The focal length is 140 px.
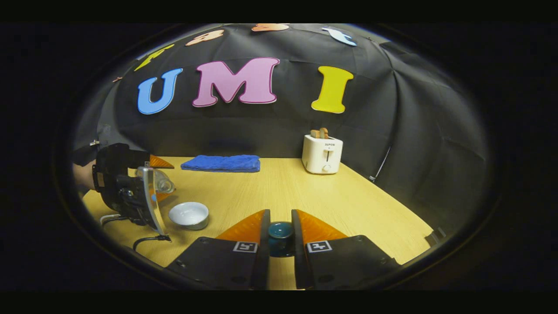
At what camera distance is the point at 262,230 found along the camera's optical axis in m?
0.10

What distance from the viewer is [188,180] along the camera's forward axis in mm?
455

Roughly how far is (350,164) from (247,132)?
1.956 feet

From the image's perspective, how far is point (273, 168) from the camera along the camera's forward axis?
2.014 feet

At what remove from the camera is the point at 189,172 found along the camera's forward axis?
0.53 m

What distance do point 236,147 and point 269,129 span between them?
0.20 m

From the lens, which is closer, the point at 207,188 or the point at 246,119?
the point at 207,188

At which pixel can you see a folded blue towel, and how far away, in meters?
[221, 163], 0.604 meters

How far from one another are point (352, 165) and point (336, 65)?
0.63 meters

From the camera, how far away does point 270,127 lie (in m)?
0.65

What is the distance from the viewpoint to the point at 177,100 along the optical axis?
0.51m

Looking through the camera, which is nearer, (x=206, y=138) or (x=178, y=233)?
(x=178, y=233)

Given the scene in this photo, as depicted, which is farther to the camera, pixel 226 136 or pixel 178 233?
pixel 226 136

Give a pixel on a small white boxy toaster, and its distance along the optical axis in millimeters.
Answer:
(322, 153), 509 millimeters

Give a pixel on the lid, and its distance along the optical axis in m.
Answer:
(280, 230), 0.105 m

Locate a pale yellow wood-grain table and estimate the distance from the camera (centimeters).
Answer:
[314, 192], 40.8 centimeters

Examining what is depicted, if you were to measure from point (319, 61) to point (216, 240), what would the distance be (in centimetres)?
78.0

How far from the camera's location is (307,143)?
60.2cm

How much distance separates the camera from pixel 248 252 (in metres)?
0.06

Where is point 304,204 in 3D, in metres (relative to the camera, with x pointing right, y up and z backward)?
(0.063, -0.129, -0.340)

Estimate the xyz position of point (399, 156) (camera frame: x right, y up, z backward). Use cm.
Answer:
(66.9, 2.8, -56.8)
